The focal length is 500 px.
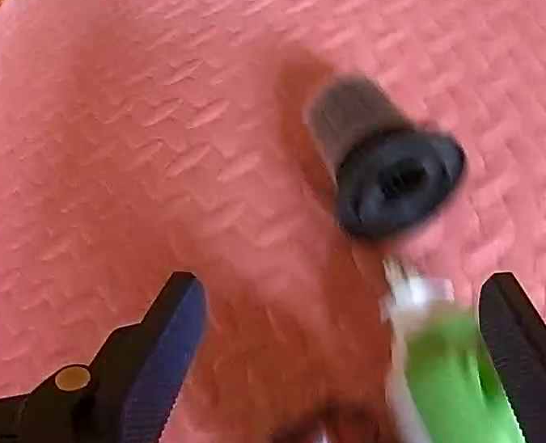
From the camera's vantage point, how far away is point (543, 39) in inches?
9.51

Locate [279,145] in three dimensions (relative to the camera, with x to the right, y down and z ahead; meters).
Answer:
(0.003, -0.040, 0.257)

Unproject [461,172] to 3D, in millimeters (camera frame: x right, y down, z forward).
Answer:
(78, -19, 196)

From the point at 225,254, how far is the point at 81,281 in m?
0.083

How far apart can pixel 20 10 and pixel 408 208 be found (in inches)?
16.44

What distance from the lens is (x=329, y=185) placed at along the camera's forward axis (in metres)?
0.239

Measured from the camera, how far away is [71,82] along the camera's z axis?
33.0 cm

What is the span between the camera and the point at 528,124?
0.223 meters

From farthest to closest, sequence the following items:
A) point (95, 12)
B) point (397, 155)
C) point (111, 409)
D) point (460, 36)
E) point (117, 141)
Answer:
point (95, 12), point (117, 141), point (460, 36), point (397, 155), point (111, 409)

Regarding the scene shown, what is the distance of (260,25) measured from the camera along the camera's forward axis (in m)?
0.303

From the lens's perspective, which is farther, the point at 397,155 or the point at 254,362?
the point at 254,362

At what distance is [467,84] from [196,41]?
176 millimetres

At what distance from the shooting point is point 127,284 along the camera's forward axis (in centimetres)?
24.5

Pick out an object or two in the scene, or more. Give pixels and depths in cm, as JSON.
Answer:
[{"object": "mat", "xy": [110, 147], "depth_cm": 29.0}, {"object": "filter", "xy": [381, 159], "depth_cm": 18.2}, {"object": "plug", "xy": [454, 398], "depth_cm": 13.6}]

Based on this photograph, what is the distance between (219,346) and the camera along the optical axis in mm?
218

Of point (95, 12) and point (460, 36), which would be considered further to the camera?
point (95, 12)

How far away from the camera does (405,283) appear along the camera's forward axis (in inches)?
6.84

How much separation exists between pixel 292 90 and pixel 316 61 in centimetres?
2.5
